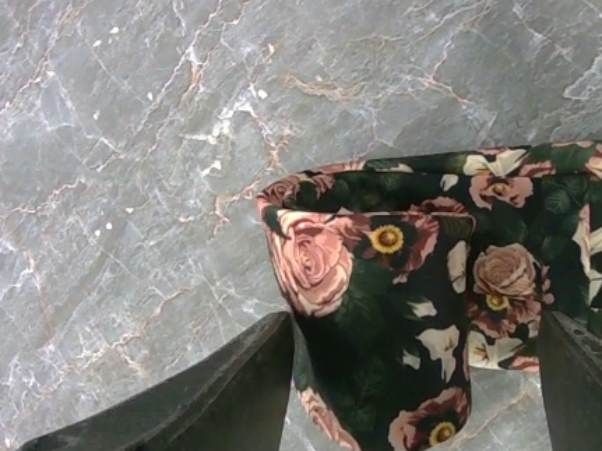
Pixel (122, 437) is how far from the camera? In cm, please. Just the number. 8.2
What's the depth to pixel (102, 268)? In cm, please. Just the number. 26.6
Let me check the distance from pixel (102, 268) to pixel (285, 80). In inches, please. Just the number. 4.5
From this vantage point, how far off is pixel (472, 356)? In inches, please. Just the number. 6.7
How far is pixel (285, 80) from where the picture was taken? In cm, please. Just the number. 21.4
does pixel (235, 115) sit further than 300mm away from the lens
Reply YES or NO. NO
